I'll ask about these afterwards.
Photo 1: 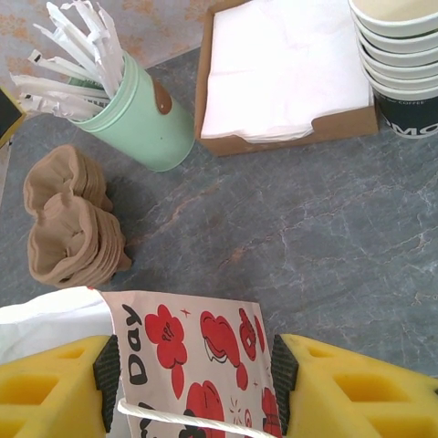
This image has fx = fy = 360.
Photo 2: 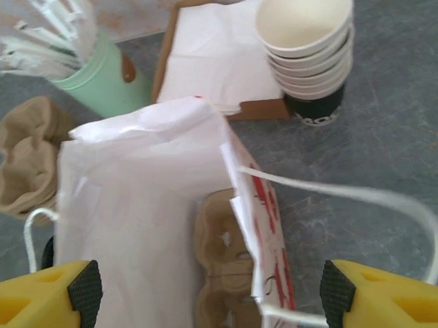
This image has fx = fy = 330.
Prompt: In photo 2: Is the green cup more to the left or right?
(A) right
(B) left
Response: B

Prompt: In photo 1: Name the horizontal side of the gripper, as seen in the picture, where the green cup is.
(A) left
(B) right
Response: A

